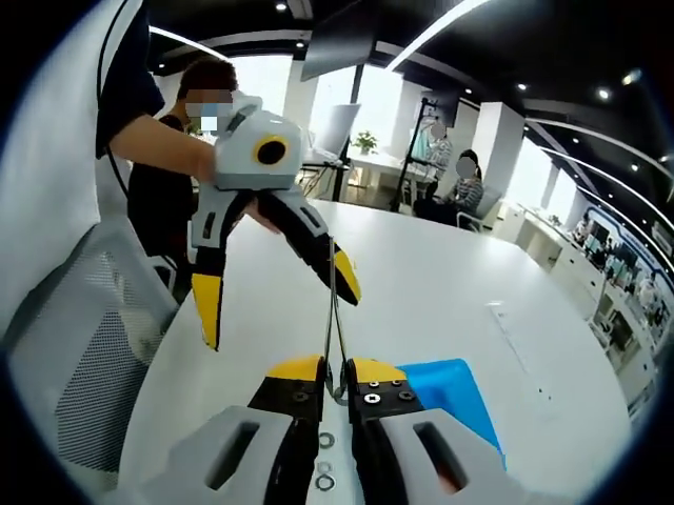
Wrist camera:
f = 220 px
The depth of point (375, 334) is 30.2 cm.
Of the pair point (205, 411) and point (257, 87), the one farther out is point (257, 87).
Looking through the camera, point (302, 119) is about 365.8 cm away.
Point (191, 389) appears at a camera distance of 17.1 cm.
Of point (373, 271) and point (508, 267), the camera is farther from point (508, 267).
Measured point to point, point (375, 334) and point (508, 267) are 60.1 cm apart.
